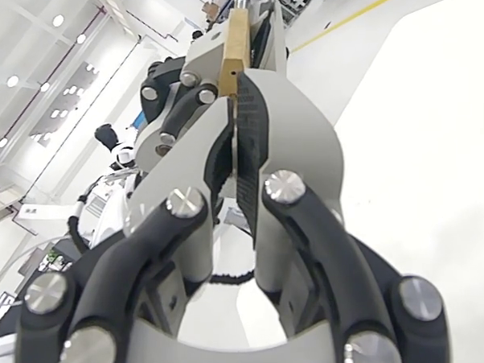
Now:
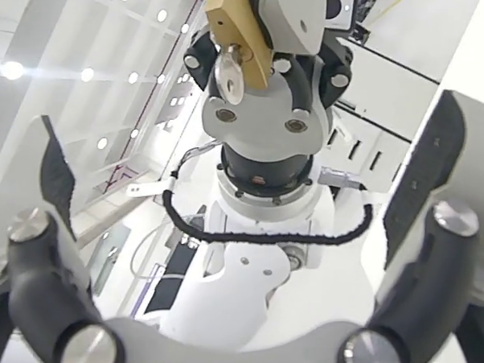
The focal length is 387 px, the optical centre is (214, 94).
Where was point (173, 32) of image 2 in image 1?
[67, 40]
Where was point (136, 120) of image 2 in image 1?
[7, 128]
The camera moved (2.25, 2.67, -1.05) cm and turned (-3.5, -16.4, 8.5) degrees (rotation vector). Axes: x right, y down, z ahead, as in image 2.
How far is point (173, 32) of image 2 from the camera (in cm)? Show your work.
Same point in image 1: (67, 40)
Lens distortion: small
Without the rotation = (67, 40) rotated by (3.5, 16.4, -8.5) degrees = (176, 33)
Disparity in x = 176 − 173 = 3 px, too small to triangulate
Depth ≈ 728.5 cm
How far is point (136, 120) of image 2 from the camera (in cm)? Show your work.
Same point in image 1: (7, 128)
Lens distortion: too large to triangulate
Depth ≈ 734.5 cm
